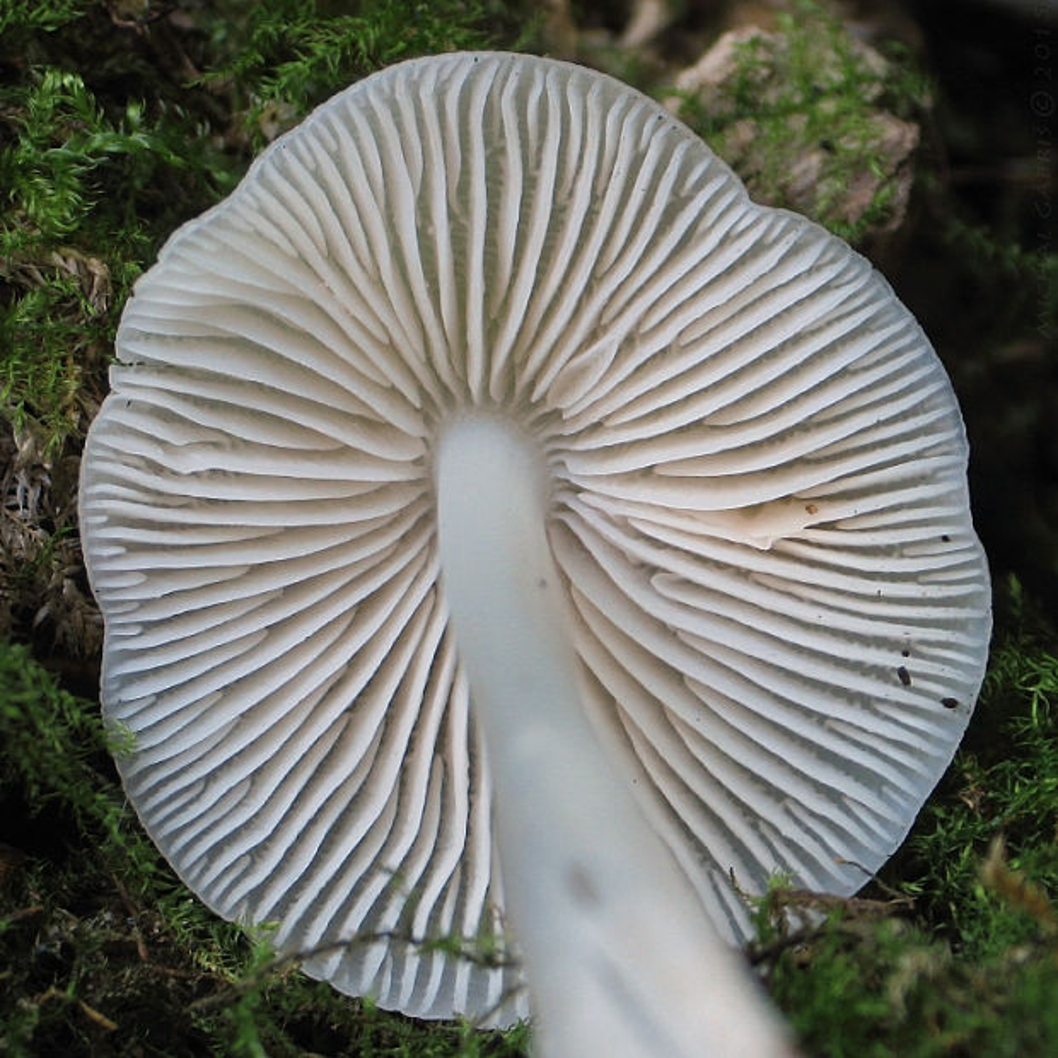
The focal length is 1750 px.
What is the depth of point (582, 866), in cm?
8.3
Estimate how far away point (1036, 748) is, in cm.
10.2
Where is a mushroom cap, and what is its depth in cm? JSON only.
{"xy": [656, 517], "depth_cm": 9.7}
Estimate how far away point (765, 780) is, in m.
0.099
